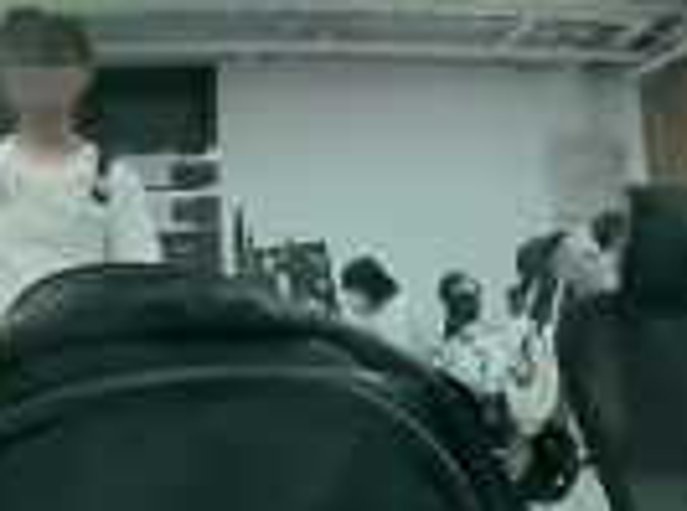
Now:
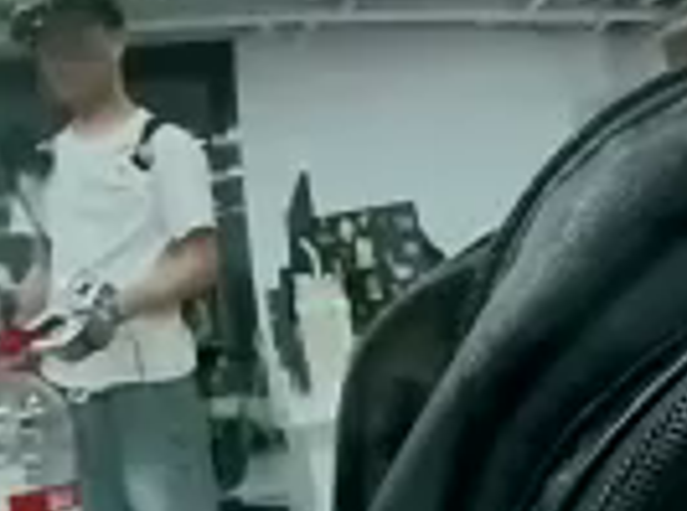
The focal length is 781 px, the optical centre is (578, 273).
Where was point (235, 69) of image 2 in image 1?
[216, 93]
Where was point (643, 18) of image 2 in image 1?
[616, 58]
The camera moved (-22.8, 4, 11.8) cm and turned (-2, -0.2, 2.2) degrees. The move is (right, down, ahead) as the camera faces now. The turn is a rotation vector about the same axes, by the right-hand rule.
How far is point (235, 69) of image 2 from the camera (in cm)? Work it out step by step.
Same point in image 1: (216, 93)
Lens distortion: too large to triangulate
Depth ≈ 425.8 cm
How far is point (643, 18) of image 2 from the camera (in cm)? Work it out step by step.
Same point in image 1: (616, 58)
Lens distortion: too large to triangulate
Depth ≈ 496.2 cm
